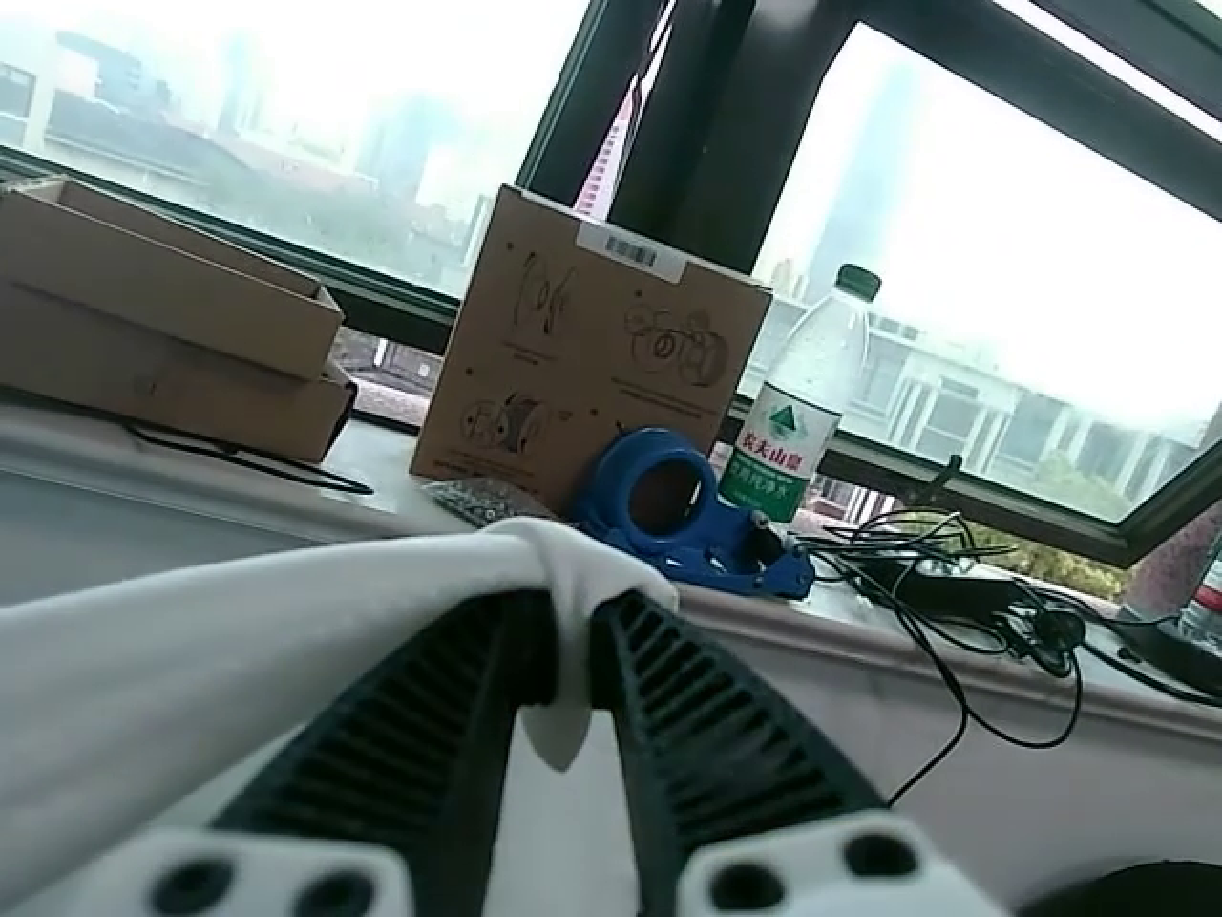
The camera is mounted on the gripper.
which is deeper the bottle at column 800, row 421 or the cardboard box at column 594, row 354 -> The bottle
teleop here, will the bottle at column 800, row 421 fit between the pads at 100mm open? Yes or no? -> Yes
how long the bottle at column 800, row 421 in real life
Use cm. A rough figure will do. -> 17cm
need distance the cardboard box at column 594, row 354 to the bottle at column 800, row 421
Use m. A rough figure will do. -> 0.17m
